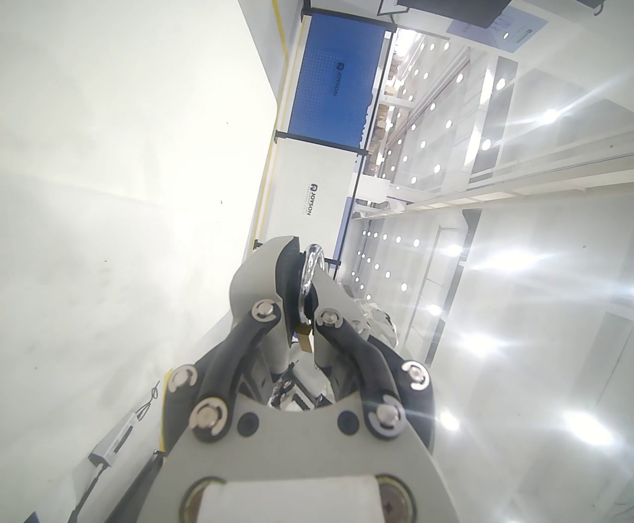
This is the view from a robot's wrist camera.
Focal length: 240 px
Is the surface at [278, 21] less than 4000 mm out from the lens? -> yes
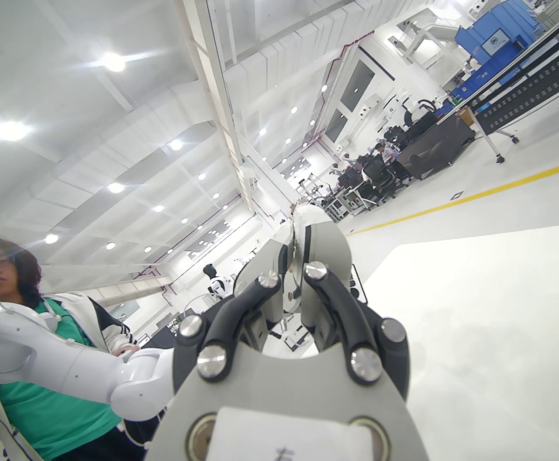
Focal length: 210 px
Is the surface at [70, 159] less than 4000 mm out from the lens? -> yes
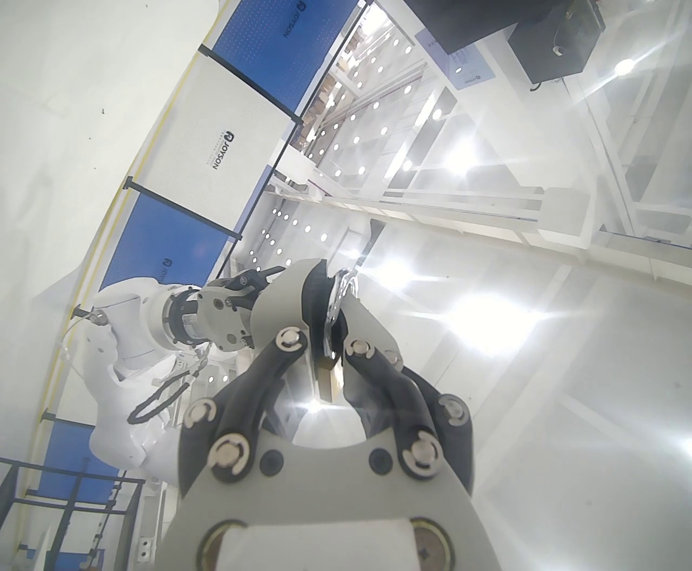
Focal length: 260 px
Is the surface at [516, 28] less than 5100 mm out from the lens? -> yes
